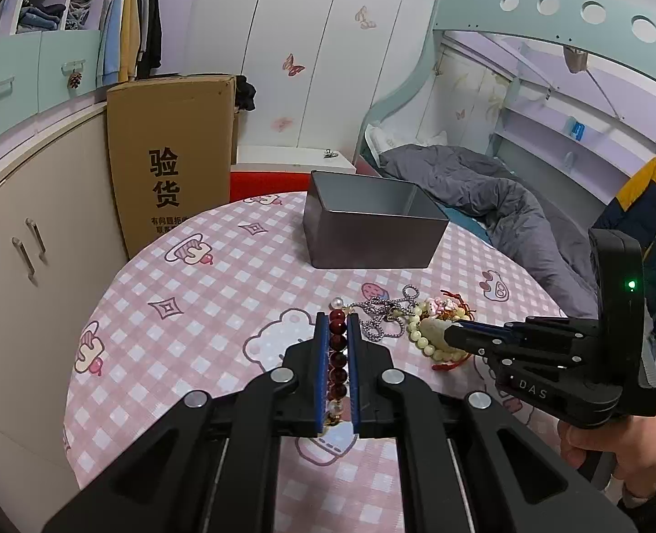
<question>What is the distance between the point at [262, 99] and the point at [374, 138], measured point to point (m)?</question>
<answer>0.69 m</answer>
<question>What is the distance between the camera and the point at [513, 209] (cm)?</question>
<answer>98 cm</answer>
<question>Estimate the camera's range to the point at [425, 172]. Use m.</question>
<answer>1.31 m</answer>
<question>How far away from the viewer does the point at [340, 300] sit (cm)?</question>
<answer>26 cm</answer>
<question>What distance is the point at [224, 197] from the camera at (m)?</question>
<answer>0.95 m</answer>
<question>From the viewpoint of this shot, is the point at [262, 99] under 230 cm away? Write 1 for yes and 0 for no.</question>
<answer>1</answer>
